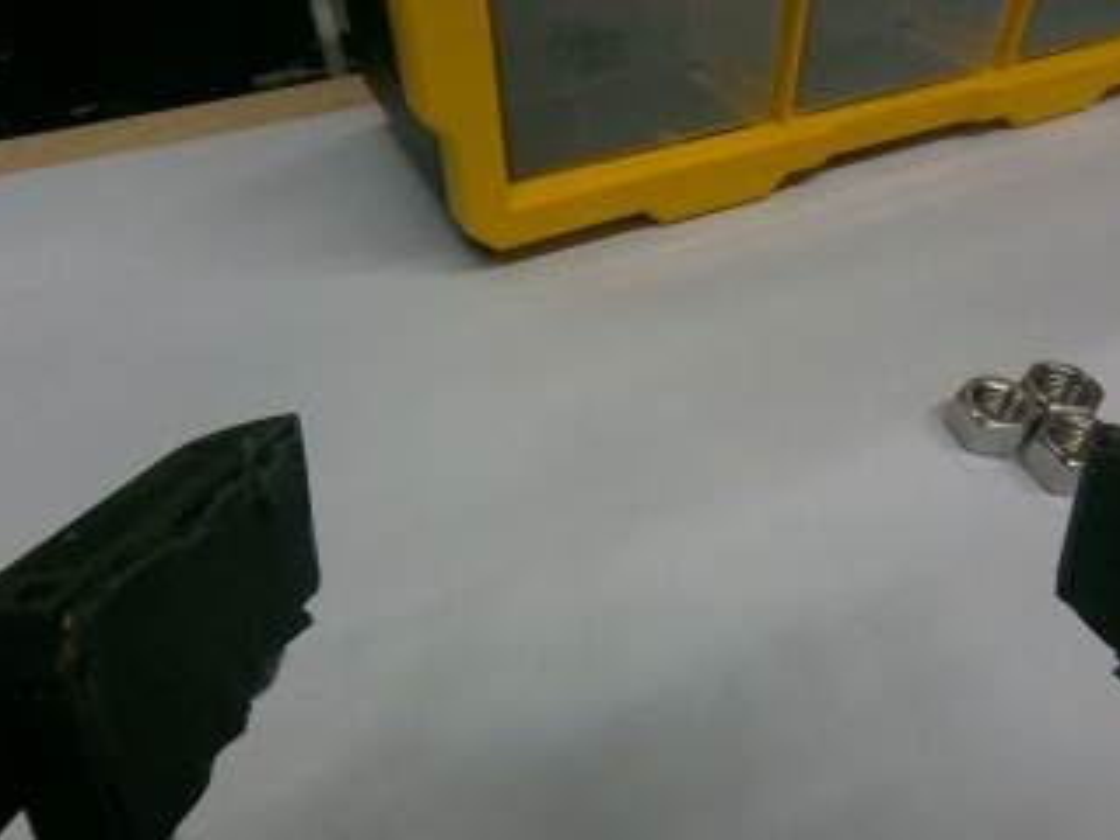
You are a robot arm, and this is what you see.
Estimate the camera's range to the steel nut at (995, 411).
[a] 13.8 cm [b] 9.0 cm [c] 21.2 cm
c
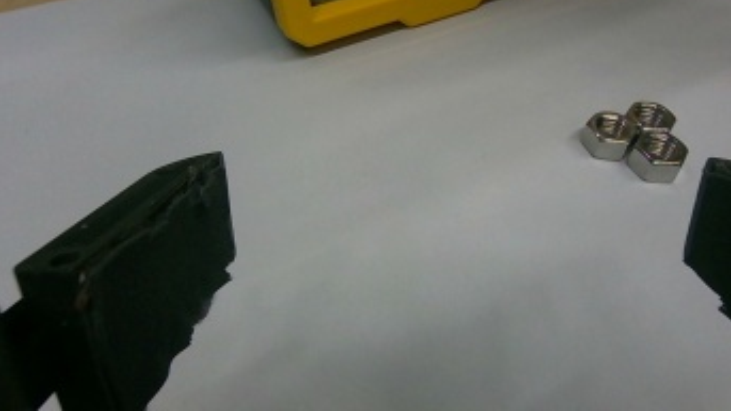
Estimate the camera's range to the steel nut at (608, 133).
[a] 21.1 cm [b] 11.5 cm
a
